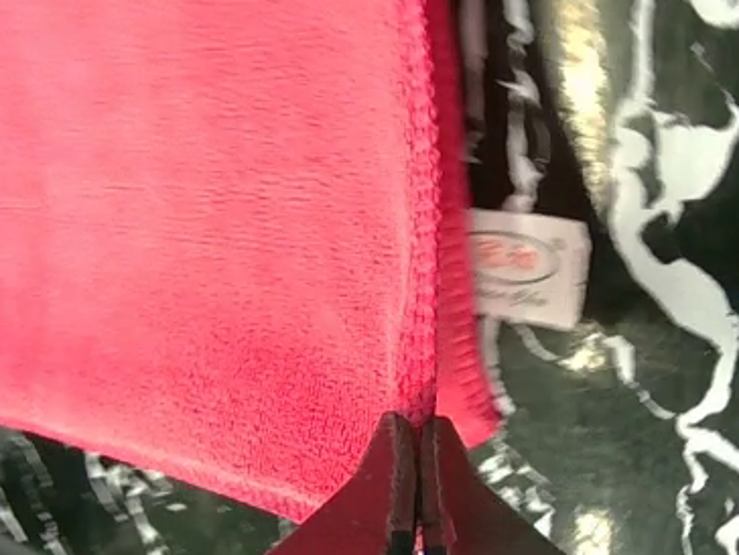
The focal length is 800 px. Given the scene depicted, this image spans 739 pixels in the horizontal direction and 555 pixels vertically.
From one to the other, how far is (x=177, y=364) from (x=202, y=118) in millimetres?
64

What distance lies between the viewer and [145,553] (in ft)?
1.06

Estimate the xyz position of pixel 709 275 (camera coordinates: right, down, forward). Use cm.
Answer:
(6.4, 0.0, 14.6)

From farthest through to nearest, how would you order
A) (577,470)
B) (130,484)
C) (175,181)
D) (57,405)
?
(130,484)
(57,405)
(175,181)
(577,470)

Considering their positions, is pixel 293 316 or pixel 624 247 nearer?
pixel 624 247

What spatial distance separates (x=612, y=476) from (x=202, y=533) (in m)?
0.17

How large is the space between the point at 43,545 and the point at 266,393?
0.25 meters

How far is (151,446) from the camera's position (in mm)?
224

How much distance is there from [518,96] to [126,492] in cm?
23.2

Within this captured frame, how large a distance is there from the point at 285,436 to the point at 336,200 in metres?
0.06

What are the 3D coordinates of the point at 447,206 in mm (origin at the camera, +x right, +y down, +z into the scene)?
(17, -15, 169)

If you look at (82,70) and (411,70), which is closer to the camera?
(411,70)

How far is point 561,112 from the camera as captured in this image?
0.15 meters

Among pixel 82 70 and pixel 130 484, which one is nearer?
pixel 82 70

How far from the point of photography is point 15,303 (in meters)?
0.25

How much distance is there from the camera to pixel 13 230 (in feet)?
0.80

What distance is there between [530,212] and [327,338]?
0.05 meters

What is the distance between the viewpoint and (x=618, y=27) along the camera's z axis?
14.0cm

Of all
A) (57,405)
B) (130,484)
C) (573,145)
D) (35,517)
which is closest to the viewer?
(573,145)

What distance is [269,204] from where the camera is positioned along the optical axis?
18.8 centimetres

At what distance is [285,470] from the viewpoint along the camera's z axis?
194 millimetres

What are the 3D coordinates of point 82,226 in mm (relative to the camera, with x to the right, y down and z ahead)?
(-78, -14, 225)

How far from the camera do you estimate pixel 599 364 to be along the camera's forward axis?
16.7 cm
